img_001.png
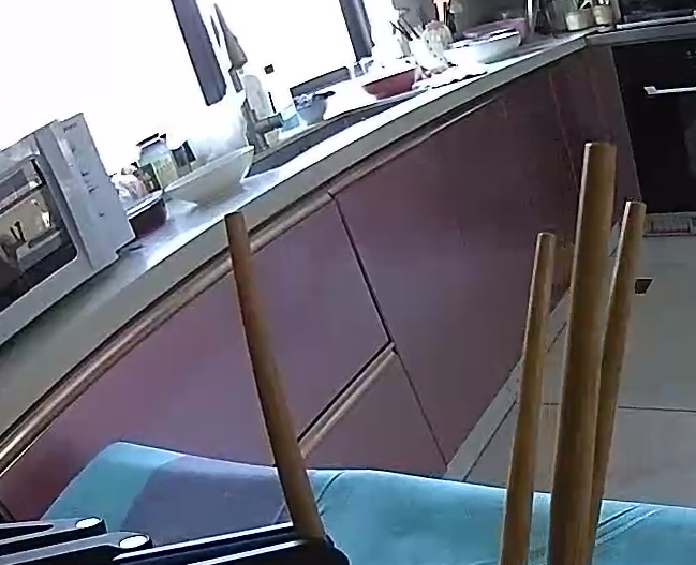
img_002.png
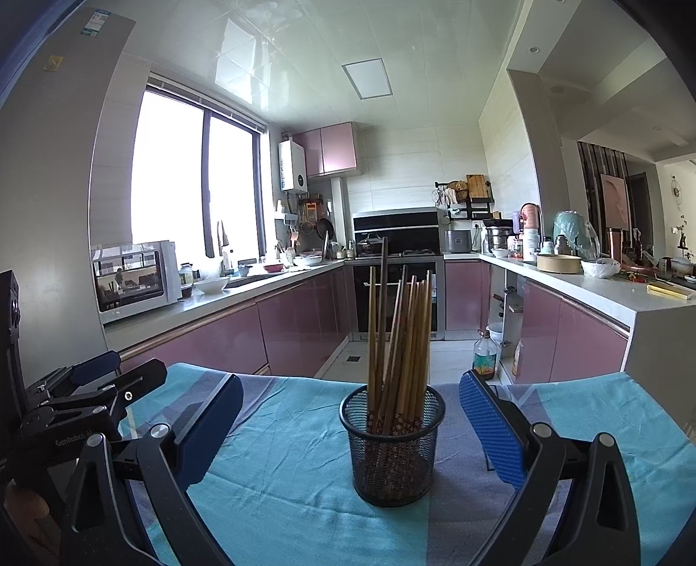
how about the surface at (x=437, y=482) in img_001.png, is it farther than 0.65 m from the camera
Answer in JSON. {"estimate": false}
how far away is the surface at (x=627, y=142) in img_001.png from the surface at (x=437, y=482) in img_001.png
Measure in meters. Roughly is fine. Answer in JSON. {"estimate_m": 2.1}
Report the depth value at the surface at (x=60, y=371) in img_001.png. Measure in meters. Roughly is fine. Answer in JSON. {"estimate_m": 0.7}
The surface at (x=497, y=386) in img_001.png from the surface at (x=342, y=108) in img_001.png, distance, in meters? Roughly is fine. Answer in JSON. {"estimate_m": 0.9}
